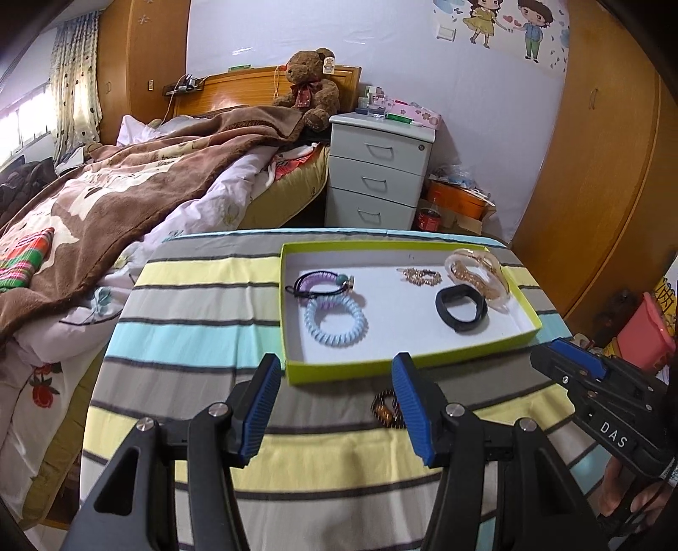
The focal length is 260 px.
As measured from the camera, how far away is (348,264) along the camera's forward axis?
306 mm

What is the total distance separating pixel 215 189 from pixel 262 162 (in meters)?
0.260

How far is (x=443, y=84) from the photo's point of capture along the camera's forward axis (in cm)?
90.9

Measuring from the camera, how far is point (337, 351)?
22.3 centimetres

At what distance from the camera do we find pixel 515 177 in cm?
105.2

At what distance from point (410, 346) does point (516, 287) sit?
0.168 meters

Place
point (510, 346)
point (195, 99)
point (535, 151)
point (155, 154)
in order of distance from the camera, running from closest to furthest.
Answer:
point (510, 346)
point (155, 154)
point (535, 151)
point (195, 99)

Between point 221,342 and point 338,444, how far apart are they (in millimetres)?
134

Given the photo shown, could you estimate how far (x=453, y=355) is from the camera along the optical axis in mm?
206

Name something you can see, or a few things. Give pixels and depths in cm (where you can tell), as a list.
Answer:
- striped cloth (190, 339): 21.5 cm
- black band (461, 305)
- coil tie (334, 321)

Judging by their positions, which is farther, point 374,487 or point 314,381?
point 314,381

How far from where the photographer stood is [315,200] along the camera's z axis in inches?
45.66

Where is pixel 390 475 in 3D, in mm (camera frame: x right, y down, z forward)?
(40, 133, 151)

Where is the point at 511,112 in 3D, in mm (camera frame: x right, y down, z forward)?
(890, -900, 849)

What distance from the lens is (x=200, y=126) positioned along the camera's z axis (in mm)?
911

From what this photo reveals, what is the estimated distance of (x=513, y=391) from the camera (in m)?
0.202

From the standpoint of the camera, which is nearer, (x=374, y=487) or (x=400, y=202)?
(x=374, y=487)

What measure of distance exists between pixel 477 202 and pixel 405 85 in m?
0.704
